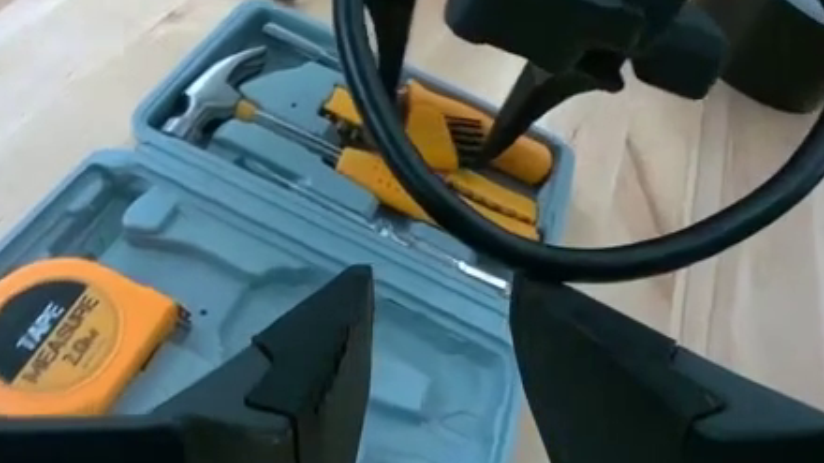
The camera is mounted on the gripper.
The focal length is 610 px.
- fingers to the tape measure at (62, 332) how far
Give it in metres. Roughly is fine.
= 0.16
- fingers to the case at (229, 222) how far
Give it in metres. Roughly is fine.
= 0.16
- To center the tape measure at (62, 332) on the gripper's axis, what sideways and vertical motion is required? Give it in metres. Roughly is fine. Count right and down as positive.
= (-0.12, 0.06)
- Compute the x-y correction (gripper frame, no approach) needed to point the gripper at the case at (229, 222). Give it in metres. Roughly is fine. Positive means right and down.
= (-0.08, 0.04)
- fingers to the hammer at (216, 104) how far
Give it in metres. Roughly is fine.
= 0.21
